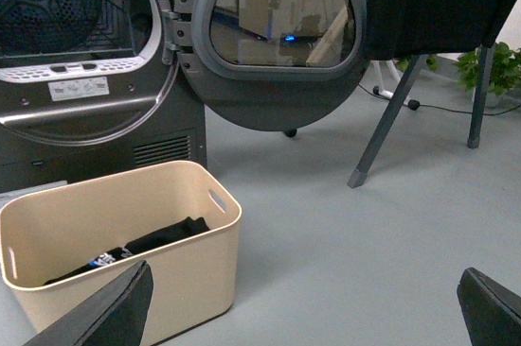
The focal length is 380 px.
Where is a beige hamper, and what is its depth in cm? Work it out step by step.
Position in the image: (170, 257)
Opposite edges: (10, 289), (238, 237)
Size in the image = √((238 − 10)² + (289 − 237)²) = 234 px
Actual size ≈ 32.9 cm
Distance = focal length × actual size / size in the image = 380 × 32.9 / 234 = 53.4 cm
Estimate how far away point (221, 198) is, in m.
0.758
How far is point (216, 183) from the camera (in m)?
0.761
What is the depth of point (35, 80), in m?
0.819
